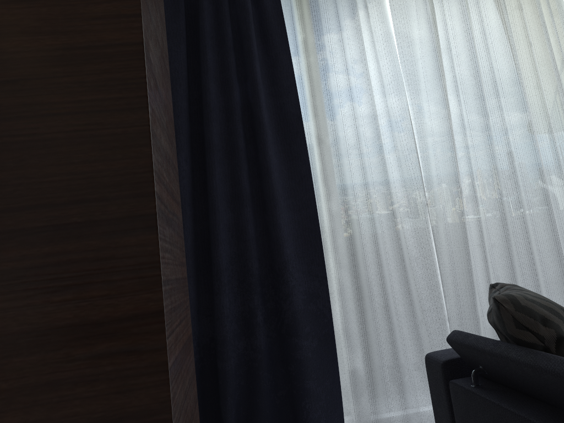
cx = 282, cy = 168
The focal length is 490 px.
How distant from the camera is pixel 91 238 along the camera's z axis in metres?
0.71

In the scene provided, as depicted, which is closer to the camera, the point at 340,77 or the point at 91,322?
the point at 91,322

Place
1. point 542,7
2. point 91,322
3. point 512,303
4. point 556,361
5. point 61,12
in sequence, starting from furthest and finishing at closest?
point 542,7, point 512,303, point 556,361, point 61,12, point 91,322

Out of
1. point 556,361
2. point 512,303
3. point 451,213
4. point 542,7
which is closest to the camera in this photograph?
point 556,361

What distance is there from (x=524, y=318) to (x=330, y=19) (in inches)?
75.5

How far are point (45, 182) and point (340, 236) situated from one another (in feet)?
6.25

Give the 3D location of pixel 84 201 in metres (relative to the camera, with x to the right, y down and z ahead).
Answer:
(-0.29, 0.05, 0.72)

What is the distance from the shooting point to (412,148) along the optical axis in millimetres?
2611

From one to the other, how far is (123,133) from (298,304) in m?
1.74

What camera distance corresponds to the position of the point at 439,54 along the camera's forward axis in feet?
8.81

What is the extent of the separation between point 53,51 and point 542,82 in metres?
2.80

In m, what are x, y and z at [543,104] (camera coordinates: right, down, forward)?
(1.48, -0.36, 2.74)

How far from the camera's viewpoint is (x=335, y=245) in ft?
8.21

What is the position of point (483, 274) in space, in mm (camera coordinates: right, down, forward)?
(1042, 549, 2519)

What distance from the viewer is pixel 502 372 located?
1.47m

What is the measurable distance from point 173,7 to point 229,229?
119 centimetres

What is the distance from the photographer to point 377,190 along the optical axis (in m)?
2.57

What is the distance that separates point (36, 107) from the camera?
743 mm

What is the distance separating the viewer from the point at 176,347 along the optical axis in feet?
2.63

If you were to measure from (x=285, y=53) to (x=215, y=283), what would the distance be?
1.23 metres

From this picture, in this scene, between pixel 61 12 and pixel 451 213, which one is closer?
pixel 61 12

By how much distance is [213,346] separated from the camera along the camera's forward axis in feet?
7.45

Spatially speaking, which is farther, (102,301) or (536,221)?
(536,221)
